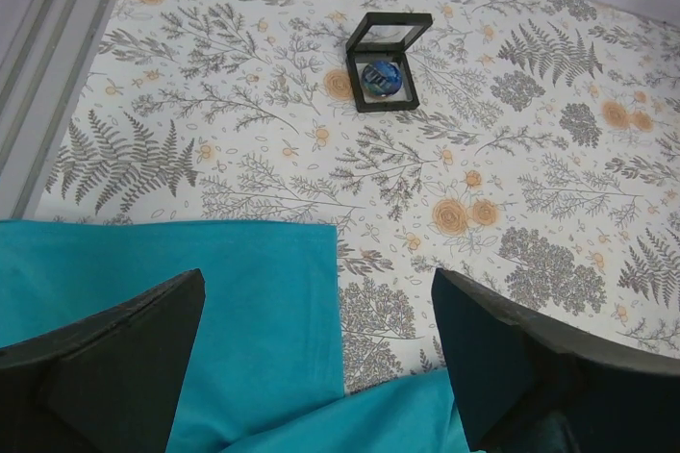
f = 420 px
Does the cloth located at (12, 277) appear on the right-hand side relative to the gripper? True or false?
false

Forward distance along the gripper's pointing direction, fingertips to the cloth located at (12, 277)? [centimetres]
9.8 centimetres

